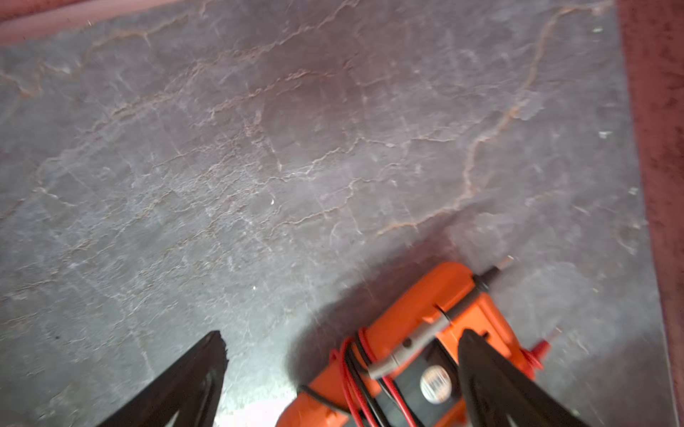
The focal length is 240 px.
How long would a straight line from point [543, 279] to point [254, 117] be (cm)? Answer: Approx. 25.8 cm
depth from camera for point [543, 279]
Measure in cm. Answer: Approx. 19.7 cm
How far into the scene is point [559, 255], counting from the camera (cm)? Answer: Approx. 19.6 cm
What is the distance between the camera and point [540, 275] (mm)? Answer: Approx. 196 mm
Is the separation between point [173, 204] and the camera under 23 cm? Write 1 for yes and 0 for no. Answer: 1
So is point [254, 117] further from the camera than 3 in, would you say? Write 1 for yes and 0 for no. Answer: 1
